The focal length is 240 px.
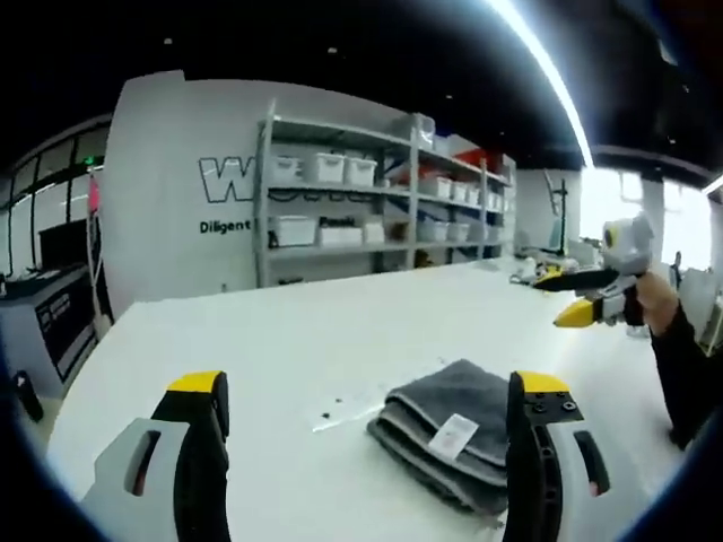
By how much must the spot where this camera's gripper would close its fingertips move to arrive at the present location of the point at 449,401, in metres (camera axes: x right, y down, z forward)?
(0.090, 0.087, 0.090)

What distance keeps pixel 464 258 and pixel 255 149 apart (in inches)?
139.78

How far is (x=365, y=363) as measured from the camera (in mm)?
395

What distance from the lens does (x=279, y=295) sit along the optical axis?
0.72 metres

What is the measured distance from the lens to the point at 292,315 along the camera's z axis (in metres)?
0.58

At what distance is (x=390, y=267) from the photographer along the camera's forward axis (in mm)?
3175

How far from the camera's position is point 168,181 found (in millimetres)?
1574

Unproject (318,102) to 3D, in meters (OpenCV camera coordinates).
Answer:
(-0.546, -1.947, 2.235)

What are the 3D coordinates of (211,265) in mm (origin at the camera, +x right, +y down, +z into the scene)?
(-1512, -49, 2019)

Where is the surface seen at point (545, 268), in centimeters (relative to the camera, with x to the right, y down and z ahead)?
(99.1, -1.5, 105.2)

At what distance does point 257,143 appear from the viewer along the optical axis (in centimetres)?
201.4

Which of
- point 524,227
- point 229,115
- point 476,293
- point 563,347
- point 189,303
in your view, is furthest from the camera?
point 524,227

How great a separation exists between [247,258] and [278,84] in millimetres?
1969

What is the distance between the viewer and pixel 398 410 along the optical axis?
0.20 meters

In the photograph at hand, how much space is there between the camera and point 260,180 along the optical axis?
6.783 ft

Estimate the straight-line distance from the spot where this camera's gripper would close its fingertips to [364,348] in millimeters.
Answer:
333

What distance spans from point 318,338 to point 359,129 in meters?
2.06

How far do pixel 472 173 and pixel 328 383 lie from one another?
3785 millimetres

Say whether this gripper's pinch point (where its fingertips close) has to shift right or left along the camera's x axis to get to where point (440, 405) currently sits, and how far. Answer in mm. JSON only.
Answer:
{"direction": "right", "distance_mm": 78}

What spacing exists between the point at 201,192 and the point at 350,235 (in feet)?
5.25

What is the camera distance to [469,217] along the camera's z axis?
12.817ft

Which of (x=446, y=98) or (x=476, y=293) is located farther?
(x=446, y=98)

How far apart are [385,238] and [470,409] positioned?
9.521 ft

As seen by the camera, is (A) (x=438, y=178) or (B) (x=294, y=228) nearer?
(B) (x=294, y=228)

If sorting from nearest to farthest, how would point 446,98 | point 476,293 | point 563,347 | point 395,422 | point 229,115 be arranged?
point 395,422, point 563,347, point 476,293, point 229,115, point 446,98

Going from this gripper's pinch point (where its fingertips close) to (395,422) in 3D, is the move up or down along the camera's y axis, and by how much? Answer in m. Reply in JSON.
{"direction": "down", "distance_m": 0.092}

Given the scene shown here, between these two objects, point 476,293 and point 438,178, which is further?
point 438,178
